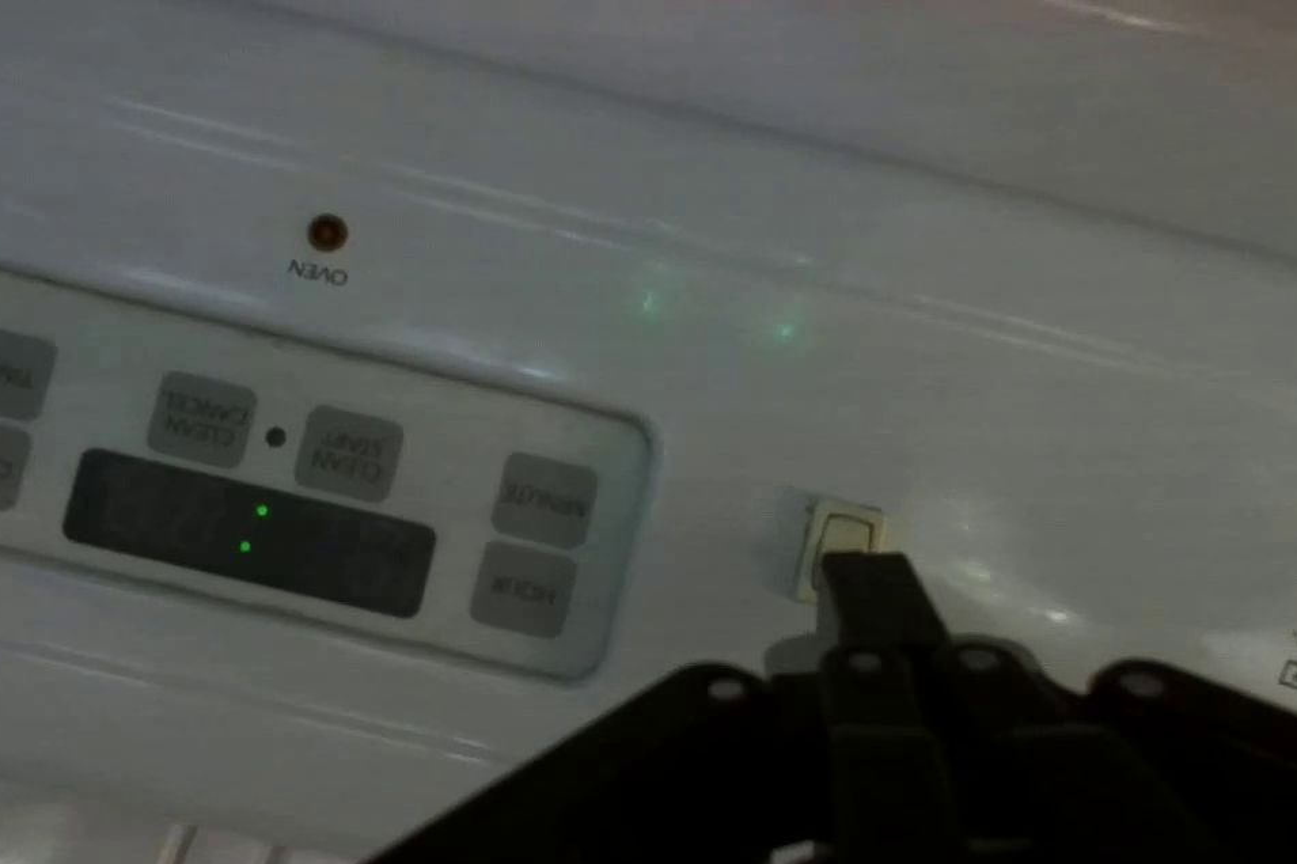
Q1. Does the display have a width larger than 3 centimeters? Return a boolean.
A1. false

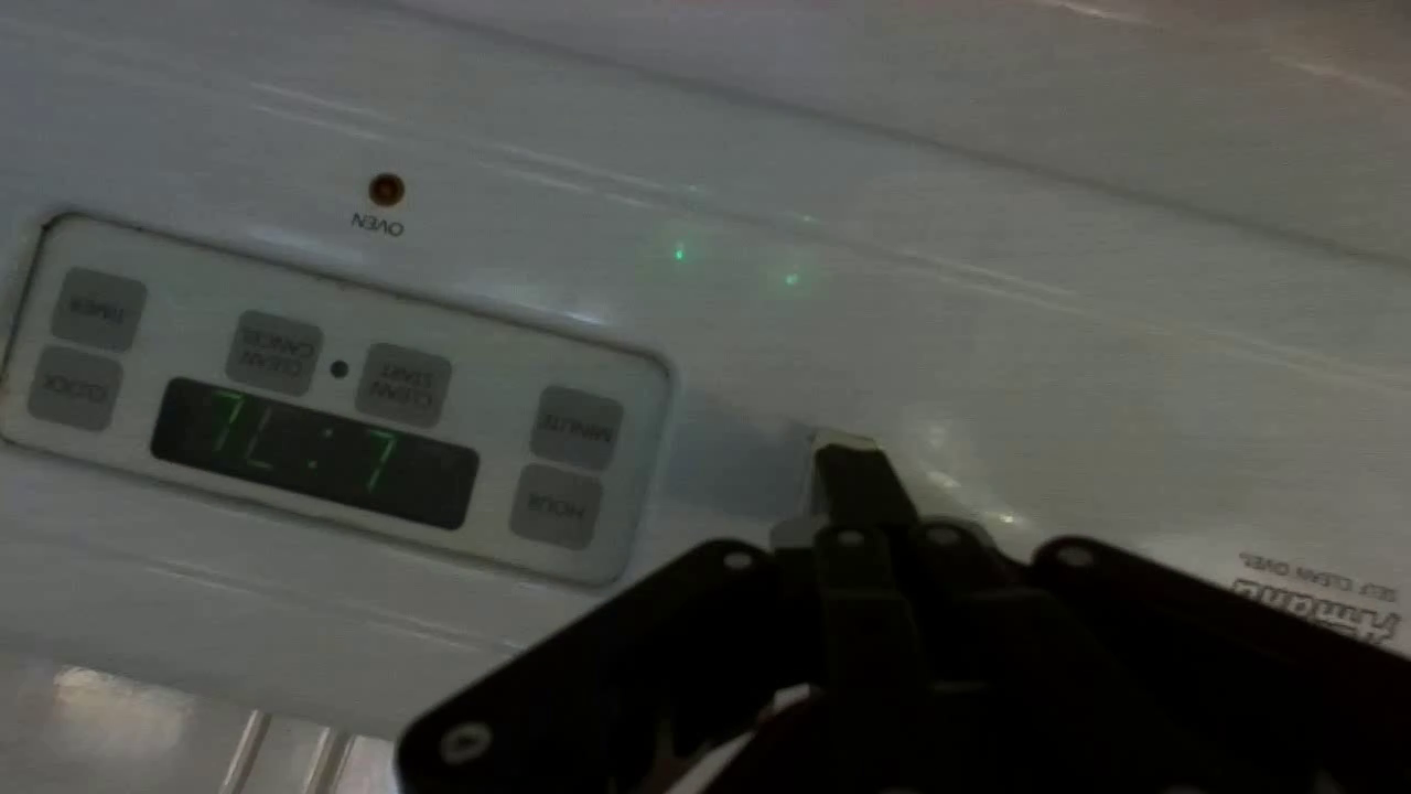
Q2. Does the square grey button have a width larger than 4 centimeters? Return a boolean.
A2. false

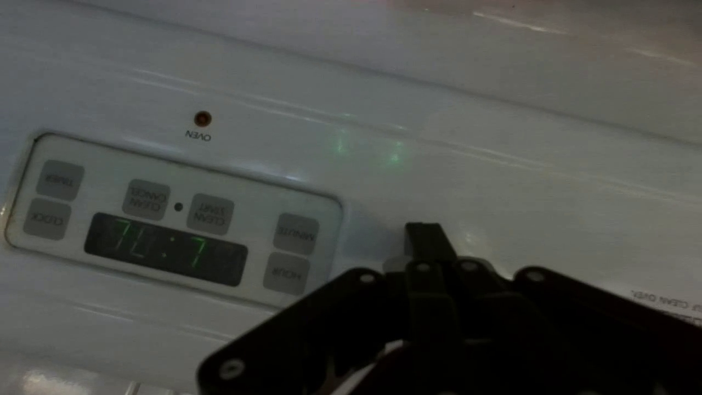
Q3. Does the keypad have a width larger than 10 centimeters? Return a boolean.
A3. false

